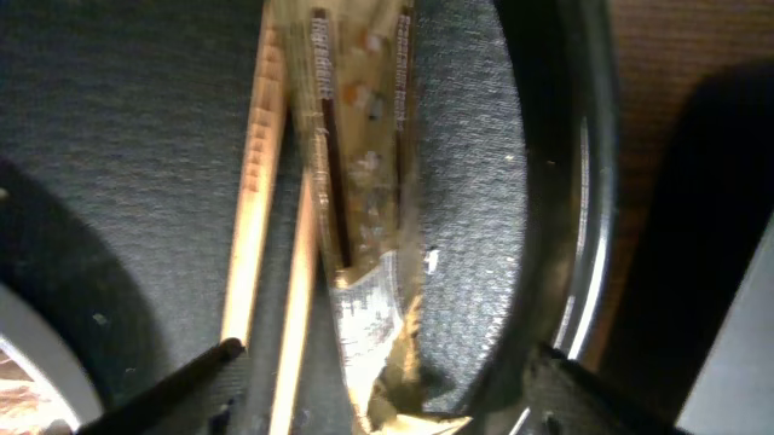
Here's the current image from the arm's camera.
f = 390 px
### Is the gold-brown wrapper positioned less than 99mm from the arm's fingertips?
Yep

